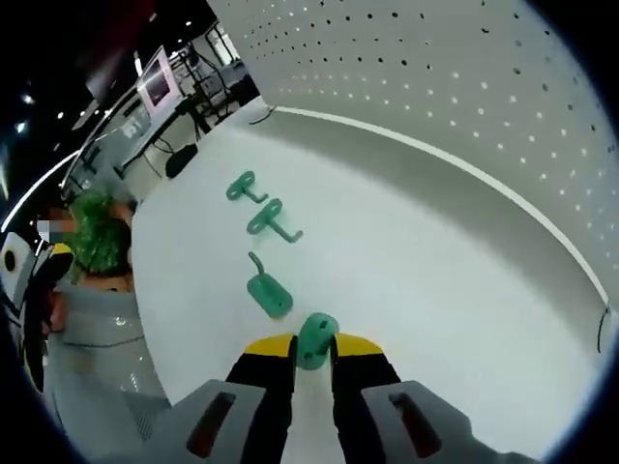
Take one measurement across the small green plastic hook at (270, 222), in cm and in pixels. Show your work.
Actual size ≈ 4.4 cm
Endpoints: (259, 211), (291, 243)
Size in pixels = √((291 - 259)² + (243 - 211)²) = 45 px
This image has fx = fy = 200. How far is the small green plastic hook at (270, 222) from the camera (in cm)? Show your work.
Depth = focal length × actual size / size in pixels = 200 × 4.4 / 45 = 19.6 cm
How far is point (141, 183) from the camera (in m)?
2.087
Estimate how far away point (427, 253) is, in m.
0.143
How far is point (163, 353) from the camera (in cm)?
17.2
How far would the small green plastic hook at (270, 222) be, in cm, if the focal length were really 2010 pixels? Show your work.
Depth = focal length × actual size / size in pixels = 2010 × 4.4 / 45 = 196.5 cm
